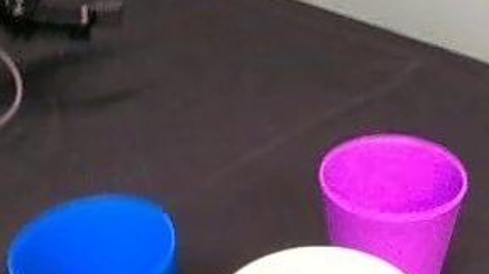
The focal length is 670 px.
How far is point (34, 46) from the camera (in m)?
0.630
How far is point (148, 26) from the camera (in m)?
0.664
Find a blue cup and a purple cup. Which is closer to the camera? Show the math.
Blue cup: at (92, 268), depth: about 29.5 cm
Purple cup: at (393, 188), depth: about 33.2 cm
Depths: 29.5 < 33.2
Closer to the camera: blue cup
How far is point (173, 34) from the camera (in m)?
0.645
